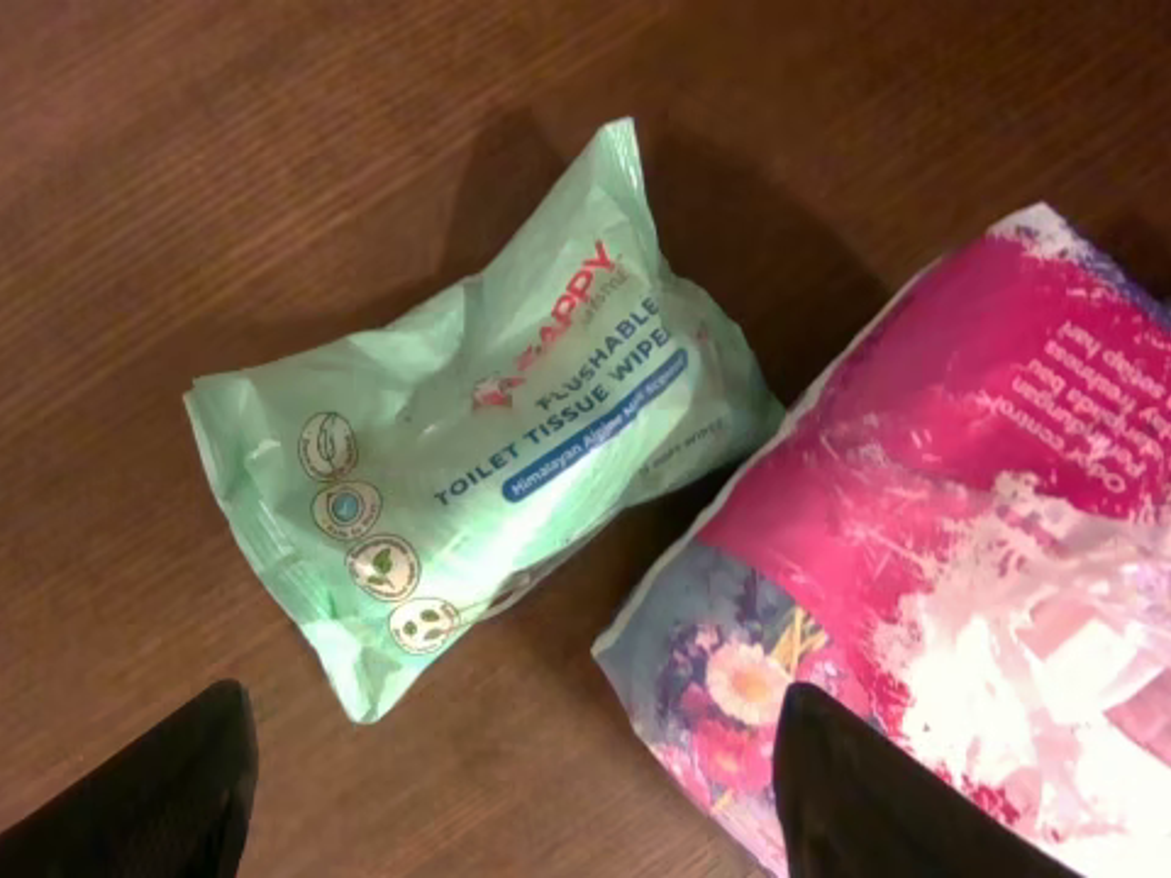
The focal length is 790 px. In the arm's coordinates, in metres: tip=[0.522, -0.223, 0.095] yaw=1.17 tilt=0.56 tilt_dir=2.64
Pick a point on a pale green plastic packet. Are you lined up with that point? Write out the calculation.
Pale green plastic packet: at (433, 449)
Where the gripper would land: (481, 630)
Offset right in the picture: about -0.010 m
Offset up in the picture: about 0.040 m
Picture right, in the arm's axes = (cos(yaw), sin(yaw)) = (cos(1.17), sin(1.17)) = (0.390, 0.921)
Picture up, in the arm's axes = (-sin(yaw), cos(yaw)) = (-0.921, 0.390)
Move = offset right * picture right + offset up * picture up = -0.010 * (0.390, 0.921) + 0.040 * (-0.921, 0.390) = (-0.041, 0.006) m
New position = tip + move = (0.522, -0.223) + (-0.041, 0.006) = (0.481, -0.217) m
Length of the move = sqrt((-0.041)^2 + 0.006^2) = 0.041 m
Lined up (within 0.02 m)? 0.041 >= 0.02, so no
